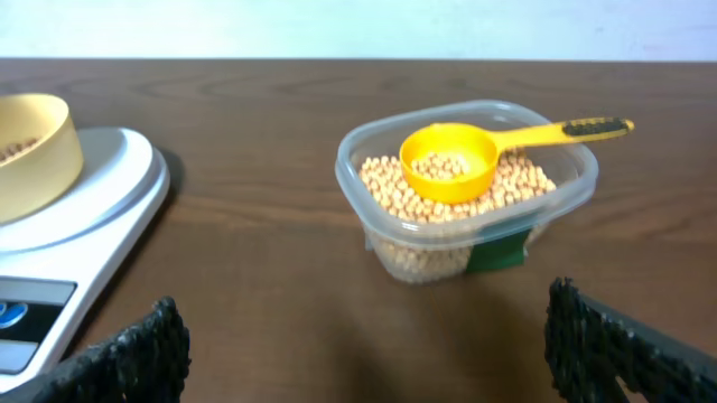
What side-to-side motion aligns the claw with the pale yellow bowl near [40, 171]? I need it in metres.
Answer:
0.21 left
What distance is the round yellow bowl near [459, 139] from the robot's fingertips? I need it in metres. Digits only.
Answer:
0.20
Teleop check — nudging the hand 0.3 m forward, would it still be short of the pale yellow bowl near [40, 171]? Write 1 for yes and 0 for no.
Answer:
0
